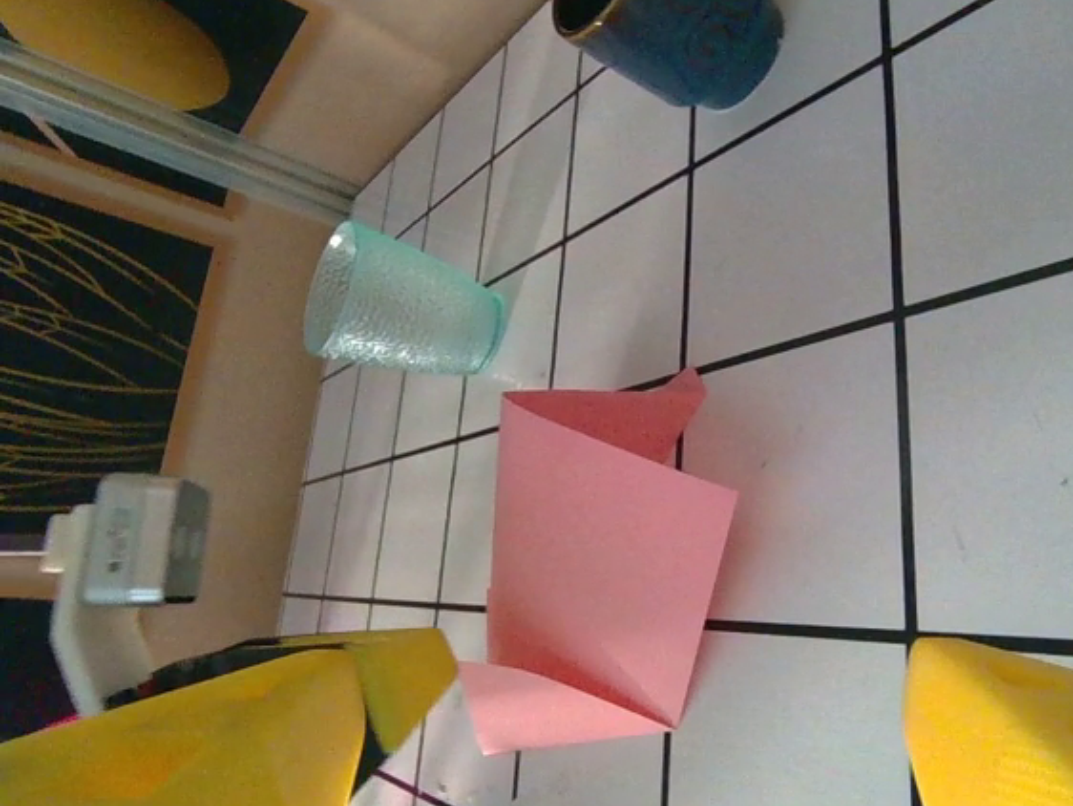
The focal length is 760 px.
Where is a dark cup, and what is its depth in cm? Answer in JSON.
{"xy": [669, 8], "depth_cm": 28.0}
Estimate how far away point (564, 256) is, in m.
0.418
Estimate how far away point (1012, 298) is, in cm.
21.4
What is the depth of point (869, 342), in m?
0.249
